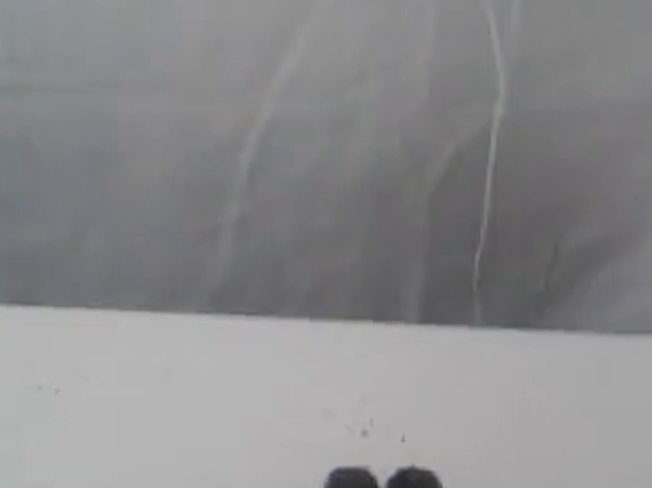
How far is the surface at x=545, y=485 to the surface at x=308, y=168, in inches?
Approx. 8.8 inches.
What distance is the surface at x=308, y=168 from the camera at, in inches?
Approx. 21.8 inches.
Which has more distance from the camera: the surface at x=545, y=485 or the surface at x=467, y=146?
The surface at x=467, y=146.
What is the Euclidean distance between the surface at x=399, y=164 and the surface at x=467, y=146, in inches?
Approx. 1.5 inches.
